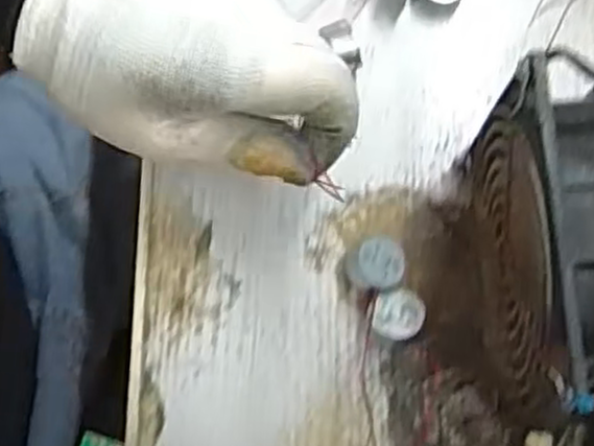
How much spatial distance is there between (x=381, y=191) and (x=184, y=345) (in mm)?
114

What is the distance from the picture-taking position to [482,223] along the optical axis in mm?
318

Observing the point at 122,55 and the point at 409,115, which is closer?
the point at 122,55

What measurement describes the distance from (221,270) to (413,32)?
150 mm

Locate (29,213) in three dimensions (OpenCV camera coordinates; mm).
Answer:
(-161, -6, 479)

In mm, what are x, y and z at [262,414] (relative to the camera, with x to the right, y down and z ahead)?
(-15, 84, 346)

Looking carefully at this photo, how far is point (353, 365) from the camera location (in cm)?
34.9

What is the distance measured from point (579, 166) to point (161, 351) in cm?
19.9

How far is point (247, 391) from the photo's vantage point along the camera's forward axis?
34.9 centimetres

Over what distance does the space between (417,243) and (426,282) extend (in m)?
0.019

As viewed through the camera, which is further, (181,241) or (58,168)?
(58,168)

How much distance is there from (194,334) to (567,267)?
176 mm

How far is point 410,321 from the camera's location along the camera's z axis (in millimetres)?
336

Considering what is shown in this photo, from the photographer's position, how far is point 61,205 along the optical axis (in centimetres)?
50.2

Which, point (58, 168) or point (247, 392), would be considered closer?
point (247, 392)

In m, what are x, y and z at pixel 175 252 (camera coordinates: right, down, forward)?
(-0.055, 0.013, 0.357)

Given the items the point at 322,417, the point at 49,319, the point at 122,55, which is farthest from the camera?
the point at 49,319

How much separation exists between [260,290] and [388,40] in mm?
139

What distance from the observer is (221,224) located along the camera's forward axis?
36.0cm

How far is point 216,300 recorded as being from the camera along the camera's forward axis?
355 millimetres

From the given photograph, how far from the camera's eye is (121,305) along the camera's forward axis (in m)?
0.501

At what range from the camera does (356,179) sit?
367 millimetres

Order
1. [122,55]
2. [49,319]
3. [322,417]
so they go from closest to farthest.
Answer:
[122,55], [322,417], [49,319]
